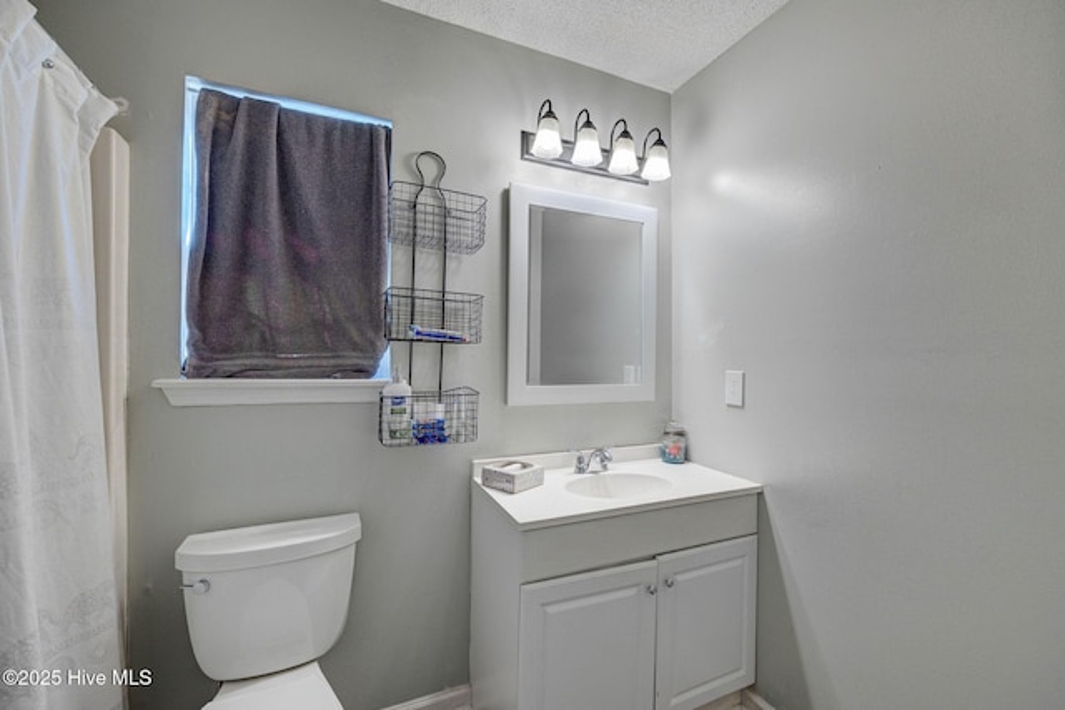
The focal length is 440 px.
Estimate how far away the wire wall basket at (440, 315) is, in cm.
150.7
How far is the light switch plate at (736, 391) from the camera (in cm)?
164.3
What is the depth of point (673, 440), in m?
1.820
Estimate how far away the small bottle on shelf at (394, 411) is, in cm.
135.0
